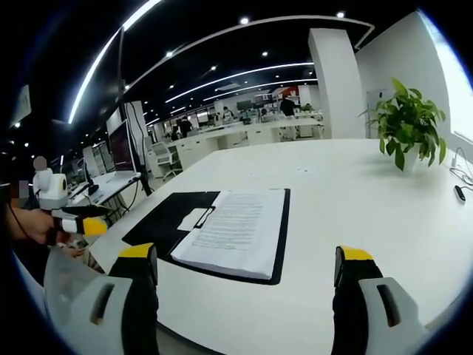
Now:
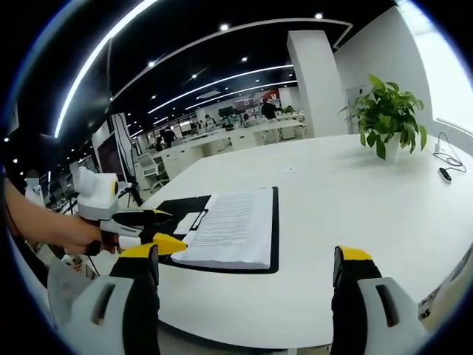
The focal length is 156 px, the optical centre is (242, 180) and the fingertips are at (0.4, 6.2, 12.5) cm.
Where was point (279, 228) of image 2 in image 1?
[287, 235]
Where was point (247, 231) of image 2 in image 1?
[252, 235]
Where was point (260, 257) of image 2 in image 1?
[262, 266]
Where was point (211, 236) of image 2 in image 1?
[214, 237]
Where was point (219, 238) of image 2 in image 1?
[222, 240]
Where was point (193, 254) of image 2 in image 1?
[194, 254]
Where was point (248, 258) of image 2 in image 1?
[250, 266]
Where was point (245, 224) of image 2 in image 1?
[252, 227]
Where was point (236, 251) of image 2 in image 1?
[239, 256]
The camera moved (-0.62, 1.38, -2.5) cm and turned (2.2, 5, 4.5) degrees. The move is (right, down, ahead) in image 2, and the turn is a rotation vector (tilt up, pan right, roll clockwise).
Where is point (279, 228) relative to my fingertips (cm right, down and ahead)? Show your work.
Same point in image 1: (287, 235)
Lens distortion: too large to triangulate
Depth by eye: about 33.0 cm
Right of the camera: about 8.2 cm
Down from the camera: about 10.7 cm
From the fingertips = (right, down, depth) - fingertips = (8.2, 10.7, 33.0) - (0.4, 6.2, 12.5) = (7.8, 4.5, 20.5) cm
Between the fingers? no
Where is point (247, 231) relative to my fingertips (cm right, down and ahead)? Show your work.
Same point in image 1: (252, 235)
Lens distortion: too large to triangulate
Depth by eye: about 33.6 cm
Right of the camera: about 1.0 cm
Down from the camera: about 11.2 cm
From the fingertips = (right, down, depth) - fingertips = (1.0, 11.2, 33.6) - (0.4, 6.2, 12.5) = (0.6, 5.0, 21.1) cm
Between the fingers? no
